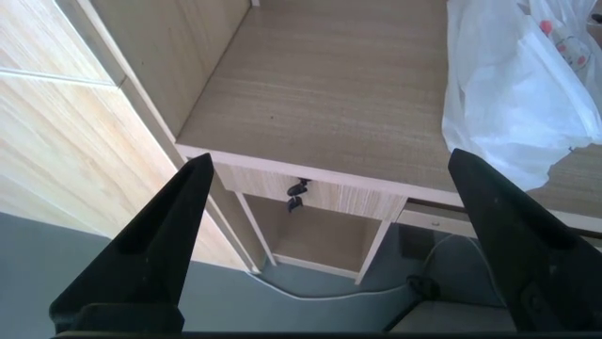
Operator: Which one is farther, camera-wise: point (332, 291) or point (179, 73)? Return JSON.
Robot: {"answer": "point (332, 291)"}
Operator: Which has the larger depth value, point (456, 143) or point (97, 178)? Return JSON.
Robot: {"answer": "point (97, 178)"}
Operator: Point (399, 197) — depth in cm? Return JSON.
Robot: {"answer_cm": 42.8}
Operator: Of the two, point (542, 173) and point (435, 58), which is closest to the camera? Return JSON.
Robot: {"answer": "point (542, 173)"}
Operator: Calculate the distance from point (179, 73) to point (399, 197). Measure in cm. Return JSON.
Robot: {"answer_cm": 34.0}
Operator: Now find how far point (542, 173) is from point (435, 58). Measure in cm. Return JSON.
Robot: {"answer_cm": 24.9}
